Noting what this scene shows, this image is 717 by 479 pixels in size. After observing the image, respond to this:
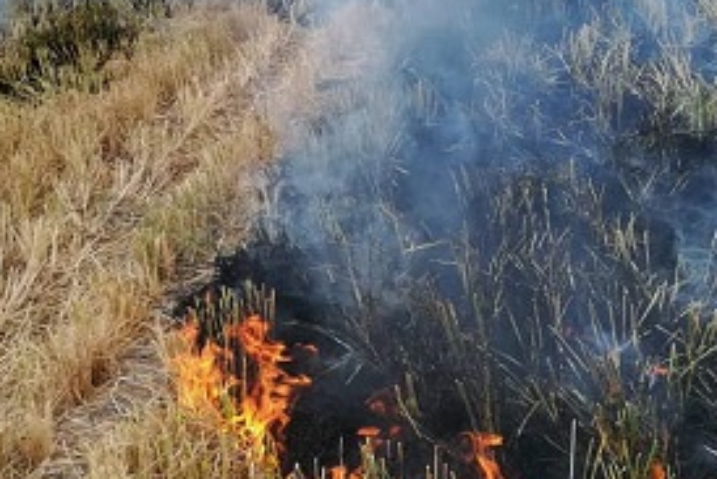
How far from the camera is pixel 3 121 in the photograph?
26.9 ft

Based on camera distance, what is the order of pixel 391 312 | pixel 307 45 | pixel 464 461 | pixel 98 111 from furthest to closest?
1. pixel 307 45
2. pixel 98 111
3. pixel 391 312
4. pixel 464 461

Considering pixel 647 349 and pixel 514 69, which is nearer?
pixel 647 349

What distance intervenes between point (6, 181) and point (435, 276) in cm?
338

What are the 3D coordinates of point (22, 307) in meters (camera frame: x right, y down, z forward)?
(-1.92, 0.39, 5.37)

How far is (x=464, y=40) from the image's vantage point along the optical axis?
33.4ft

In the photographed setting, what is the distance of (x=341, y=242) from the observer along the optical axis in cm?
579

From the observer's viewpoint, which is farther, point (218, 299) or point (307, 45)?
point (307, 45)

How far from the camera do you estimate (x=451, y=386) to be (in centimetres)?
439

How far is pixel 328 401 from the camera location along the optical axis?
4395 millimetres

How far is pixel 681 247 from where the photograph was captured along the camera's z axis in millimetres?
5433

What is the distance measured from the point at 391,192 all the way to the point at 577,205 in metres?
1.23

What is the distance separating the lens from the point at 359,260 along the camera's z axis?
5609mm

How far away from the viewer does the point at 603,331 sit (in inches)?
185

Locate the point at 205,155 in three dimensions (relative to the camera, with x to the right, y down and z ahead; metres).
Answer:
(-1.19, -0.65, 7.35)

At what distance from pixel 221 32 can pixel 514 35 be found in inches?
144

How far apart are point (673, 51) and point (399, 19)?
3.51m

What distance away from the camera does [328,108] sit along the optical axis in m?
8.22

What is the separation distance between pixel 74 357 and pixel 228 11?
921 cm

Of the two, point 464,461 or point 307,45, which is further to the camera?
point 307,45

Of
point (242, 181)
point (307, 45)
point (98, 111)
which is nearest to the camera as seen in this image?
point (242, 181)

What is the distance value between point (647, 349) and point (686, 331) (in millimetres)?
221

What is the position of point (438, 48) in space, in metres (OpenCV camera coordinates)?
(0.81, -1.98, 10.00)
